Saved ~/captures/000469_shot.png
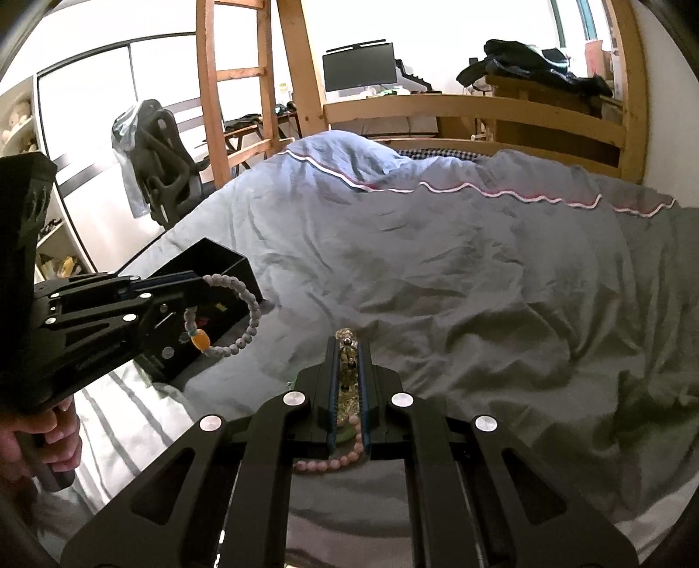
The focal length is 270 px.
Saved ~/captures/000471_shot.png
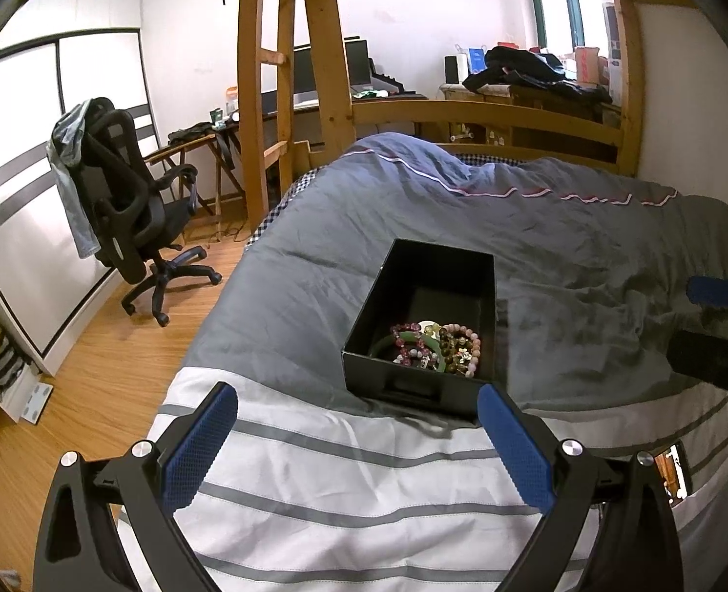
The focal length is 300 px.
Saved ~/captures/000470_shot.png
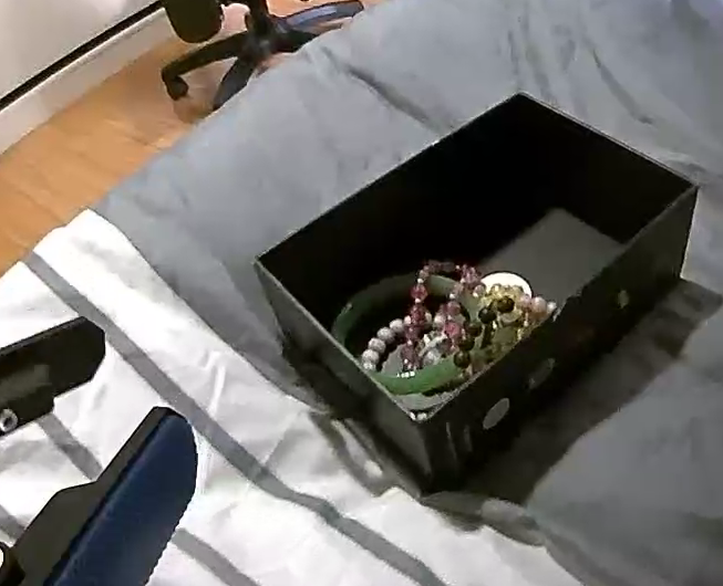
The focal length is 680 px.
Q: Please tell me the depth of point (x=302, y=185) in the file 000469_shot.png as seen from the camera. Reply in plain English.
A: 484 mm or so.
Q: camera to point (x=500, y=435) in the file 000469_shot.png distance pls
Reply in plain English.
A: Around 55 mm.
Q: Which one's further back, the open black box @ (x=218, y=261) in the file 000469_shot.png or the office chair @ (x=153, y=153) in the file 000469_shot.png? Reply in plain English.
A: It's the office chair.
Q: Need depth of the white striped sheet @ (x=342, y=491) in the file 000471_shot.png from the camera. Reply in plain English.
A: About 172 mm.
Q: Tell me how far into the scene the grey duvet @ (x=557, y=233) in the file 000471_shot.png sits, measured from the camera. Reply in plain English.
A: It's 424 mm away.
